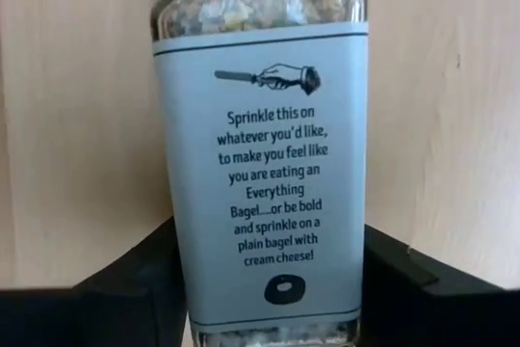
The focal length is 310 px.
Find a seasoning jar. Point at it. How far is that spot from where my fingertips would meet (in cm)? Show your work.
Where the fingertips would meet: at (254, 226), depth ≈ 10.9 cm
Seasoning jar: at (259, 164), depth ≈ 6.3 cm
Ahead = object depth - fingertip depth = 6.3 - 10.9 = -4.6 cm
Right of the fingertips ≈ -0.3 cm
Down from the fingertips ≈ -2.0 cm
Straight-line distance = √(ahead² + right² + down²) = √((-4.6)² + (-0.3)² + (-2.0)²) = 5.0 cm
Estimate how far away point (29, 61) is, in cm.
9.4
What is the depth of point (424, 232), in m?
0.12
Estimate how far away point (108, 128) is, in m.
0.10
